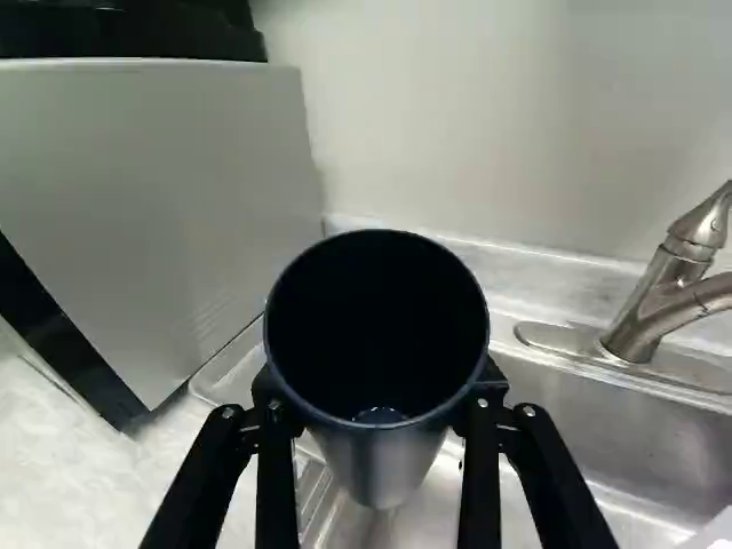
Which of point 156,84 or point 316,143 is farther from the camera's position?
point 316,143

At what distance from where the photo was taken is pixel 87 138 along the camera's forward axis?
169 mm

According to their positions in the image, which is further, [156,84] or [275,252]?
[275,252]

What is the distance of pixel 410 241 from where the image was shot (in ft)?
0.424

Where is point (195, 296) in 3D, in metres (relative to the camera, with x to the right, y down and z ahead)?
(-0.182, 0.012, 0.271)

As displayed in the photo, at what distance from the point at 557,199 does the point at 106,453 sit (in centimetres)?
59.5

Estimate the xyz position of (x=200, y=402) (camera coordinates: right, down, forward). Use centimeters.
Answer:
(-19.3, 13.0, 29.8)

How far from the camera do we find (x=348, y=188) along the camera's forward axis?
18.76 inches

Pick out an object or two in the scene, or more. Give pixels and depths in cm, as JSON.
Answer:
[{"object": "microwave", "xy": [173, 216], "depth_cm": 23.3}, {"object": "dark metal cup", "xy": [376, 336], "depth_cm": 16.7}]

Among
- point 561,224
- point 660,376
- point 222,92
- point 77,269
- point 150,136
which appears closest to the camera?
point 77,269

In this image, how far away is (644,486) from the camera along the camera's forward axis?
0.340 m

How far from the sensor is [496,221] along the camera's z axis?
1.345 ft

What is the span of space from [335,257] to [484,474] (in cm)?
10.5

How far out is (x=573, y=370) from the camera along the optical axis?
1.077 feet

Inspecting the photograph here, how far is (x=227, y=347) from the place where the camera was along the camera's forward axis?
0.326m

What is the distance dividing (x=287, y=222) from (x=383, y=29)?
0.906 feet

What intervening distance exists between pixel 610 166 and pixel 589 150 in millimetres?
32

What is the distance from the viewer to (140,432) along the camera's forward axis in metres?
0.271
